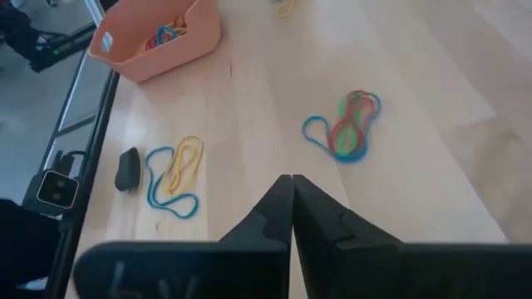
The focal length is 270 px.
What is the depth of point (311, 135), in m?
0.285
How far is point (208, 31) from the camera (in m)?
0.399
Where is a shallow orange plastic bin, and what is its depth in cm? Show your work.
Pixel: (135, 17)
Endpoints: (92, 41), (219, 41)
Size in pixels = 219 - 92 = 127 px
Real size ≈ 20.8 cm
Distance from the camera = focal length · real size / size in pixels = 270 · 20.8 / 127 = 44.2 cm
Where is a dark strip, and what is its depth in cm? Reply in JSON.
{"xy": [63, 132], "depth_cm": 217.9}
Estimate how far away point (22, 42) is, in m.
0.624
